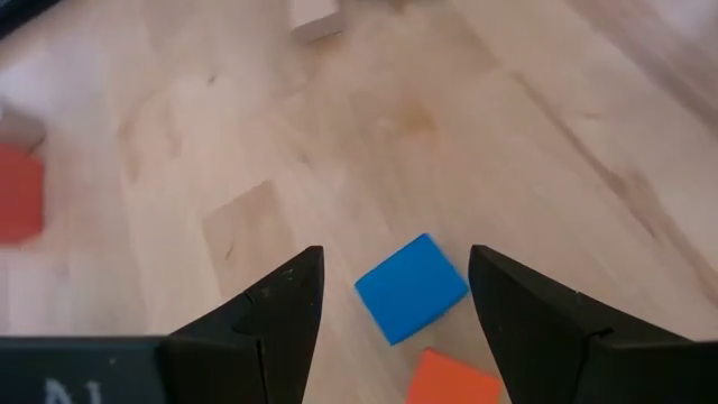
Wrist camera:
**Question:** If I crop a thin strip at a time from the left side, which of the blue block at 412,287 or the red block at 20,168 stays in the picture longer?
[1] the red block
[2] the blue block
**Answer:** 2

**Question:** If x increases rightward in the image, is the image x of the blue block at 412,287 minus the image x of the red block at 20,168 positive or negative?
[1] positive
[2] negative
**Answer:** 1

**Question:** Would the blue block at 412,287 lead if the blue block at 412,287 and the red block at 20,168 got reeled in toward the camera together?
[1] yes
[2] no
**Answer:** 1

